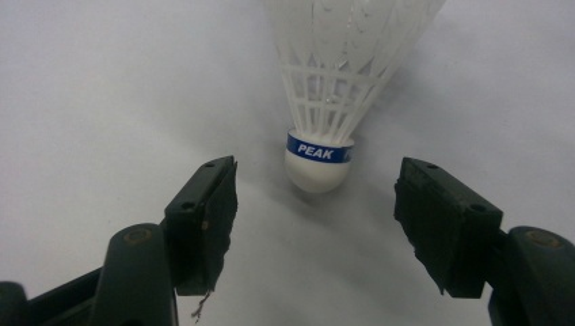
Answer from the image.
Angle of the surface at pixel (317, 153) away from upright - 74°
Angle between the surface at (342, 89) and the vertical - 54°
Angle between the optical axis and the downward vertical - 5°
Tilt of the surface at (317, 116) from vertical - 53°
